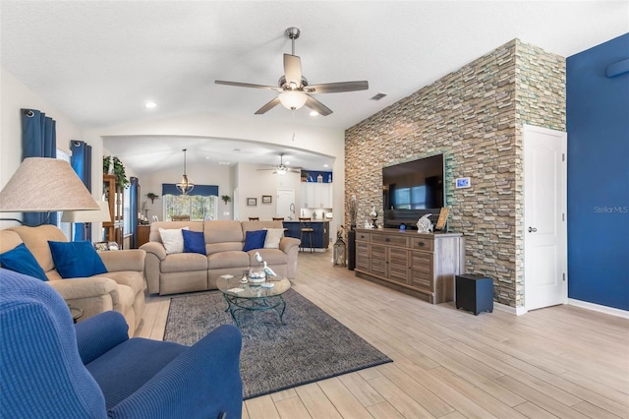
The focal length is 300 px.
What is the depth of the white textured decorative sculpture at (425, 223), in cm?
422.3
